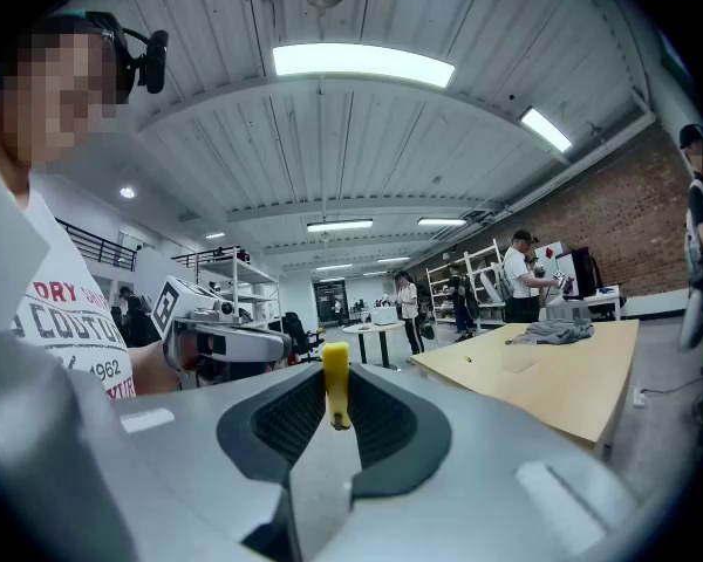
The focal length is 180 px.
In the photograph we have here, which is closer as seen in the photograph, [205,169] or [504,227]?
[205,169]

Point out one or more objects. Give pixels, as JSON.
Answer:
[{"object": "utility knife", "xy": [335, 384]}]

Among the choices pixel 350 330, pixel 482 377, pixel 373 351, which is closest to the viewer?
pixel 482 377

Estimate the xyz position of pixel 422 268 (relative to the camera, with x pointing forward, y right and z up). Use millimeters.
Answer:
(5550, 2296, 395)

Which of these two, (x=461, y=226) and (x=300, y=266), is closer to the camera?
(x=461, y=226)

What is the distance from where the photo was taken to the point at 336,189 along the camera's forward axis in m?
2.65

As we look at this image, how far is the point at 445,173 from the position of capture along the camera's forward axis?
249.9cm

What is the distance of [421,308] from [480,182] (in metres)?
2.68

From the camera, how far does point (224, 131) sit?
48.15 inches

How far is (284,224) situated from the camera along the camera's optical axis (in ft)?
11.56

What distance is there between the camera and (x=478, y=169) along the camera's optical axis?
7.723 feet

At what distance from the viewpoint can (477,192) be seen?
10.144ft

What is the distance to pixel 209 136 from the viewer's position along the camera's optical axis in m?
1.20

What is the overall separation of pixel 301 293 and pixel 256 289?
1607mm

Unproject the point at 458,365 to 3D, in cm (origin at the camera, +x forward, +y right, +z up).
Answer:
(79.3, 55.4, -43.5)

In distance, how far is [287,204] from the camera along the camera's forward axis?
9.113ft

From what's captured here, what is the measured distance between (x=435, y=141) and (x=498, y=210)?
2934mm

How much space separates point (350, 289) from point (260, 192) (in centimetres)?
409.6
